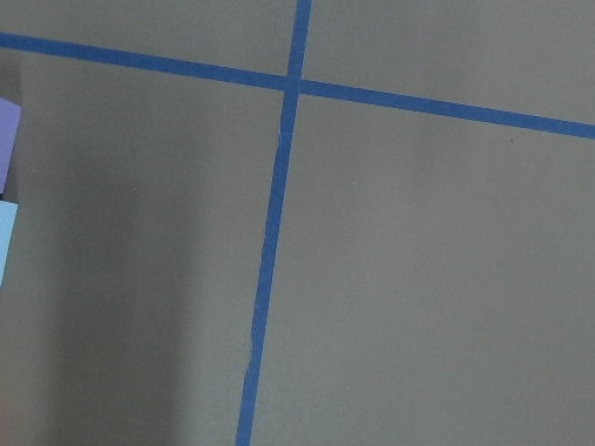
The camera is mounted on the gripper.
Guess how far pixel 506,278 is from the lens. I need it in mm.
about 394 millimetres
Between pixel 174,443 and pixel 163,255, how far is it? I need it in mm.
about 134 millimetres
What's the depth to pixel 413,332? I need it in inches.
about 15.4 inches
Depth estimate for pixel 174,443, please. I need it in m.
about 0.388 metres
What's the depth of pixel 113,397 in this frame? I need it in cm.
about 38.6 centimetres
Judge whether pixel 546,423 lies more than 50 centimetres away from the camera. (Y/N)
N
